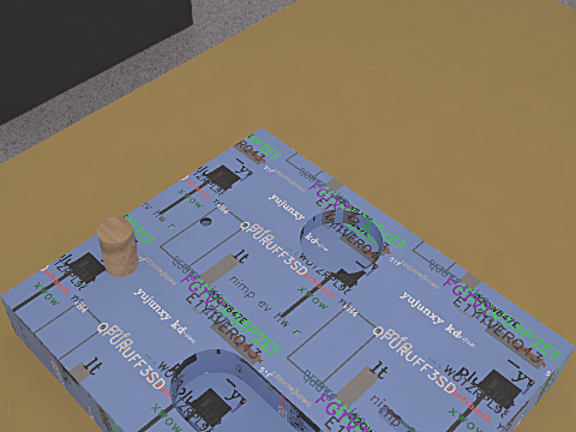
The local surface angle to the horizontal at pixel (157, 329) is 0 degrees.
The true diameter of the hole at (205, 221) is 0.6 cm.
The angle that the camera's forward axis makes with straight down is 42 degrees.
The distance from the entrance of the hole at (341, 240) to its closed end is 1.1 cm.
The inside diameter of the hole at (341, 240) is 4.5 cm.
